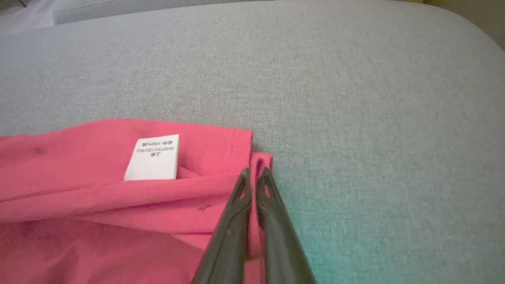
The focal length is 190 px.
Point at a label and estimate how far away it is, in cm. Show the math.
Location: (154, 157)
Opposite edges: (131, 158), (177, 156)
Size in pixels = sqrt((177 - 131)^2 + (158 - 156)^2) = 46 px
True size: about 2.8 cm
Depth = focal length * true size / size in pixels = 190 * 2.8 / 46 = 11.6 cm
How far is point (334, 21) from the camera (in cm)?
23.7
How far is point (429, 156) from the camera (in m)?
0.15
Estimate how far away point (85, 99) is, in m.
0.19
